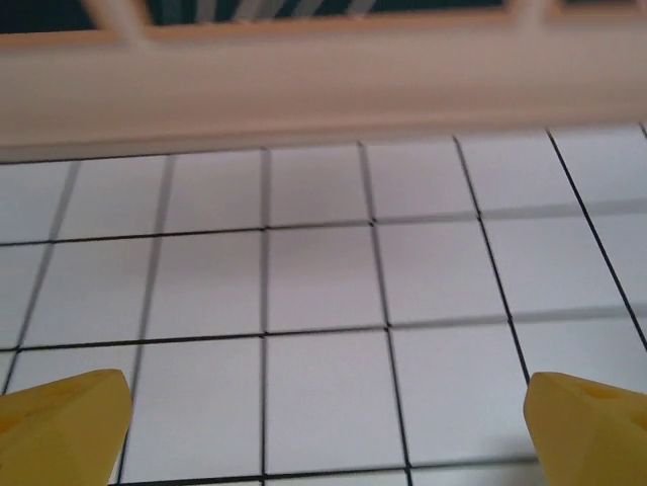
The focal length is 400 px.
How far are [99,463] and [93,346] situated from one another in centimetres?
27.5

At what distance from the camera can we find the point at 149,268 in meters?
0.352

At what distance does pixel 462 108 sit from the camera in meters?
0.428

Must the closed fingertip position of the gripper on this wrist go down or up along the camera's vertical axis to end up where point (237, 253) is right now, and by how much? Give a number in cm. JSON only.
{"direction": "up", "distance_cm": 2.7}

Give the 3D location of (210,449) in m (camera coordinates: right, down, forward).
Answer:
(-0.079, 0.144, 0.281)

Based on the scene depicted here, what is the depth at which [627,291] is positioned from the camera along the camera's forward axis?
13.09 inches

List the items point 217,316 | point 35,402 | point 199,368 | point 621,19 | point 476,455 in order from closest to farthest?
point 35,402 → point 476,455 → point 199,368 → point 217,316 → point 621,19

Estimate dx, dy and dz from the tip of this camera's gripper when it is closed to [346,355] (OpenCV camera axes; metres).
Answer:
(0.018, 0.052, 0.218)

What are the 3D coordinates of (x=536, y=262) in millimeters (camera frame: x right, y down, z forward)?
(188, 15, 348)

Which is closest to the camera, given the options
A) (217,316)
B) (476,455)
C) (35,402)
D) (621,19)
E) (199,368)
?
(35,402)

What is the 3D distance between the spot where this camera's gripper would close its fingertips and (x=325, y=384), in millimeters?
220

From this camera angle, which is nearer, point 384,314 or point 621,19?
point 384,314

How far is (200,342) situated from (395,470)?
0.566 ft

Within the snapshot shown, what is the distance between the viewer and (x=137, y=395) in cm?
30.0

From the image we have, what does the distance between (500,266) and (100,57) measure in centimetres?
40.4

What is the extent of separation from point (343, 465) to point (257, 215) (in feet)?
0.724

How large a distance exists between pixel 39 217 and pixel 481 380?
0.421m

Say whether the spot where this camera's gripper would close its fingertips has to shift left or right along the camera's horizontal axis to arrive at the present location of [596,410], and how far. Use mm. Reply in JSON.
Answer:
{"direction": "right", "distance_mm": 49}

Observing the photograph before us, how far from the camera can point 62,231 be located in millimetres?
373

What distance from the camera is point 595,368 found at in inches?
11.93

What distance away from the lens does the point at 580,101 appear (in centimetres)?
42.6

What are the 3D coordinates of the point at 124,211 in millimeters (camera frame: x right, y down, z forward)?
(-190, -33, 383)

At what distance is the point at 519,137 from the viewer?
1.374 feet

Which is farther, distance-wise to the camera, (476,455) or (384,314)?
(384,314)

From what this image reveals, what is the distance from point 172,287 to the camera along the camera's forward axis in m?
0.343

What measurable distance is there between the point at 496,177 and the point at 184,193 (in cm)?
30.8

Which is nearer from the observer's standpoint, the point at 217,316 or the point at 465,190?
the point at 217,316
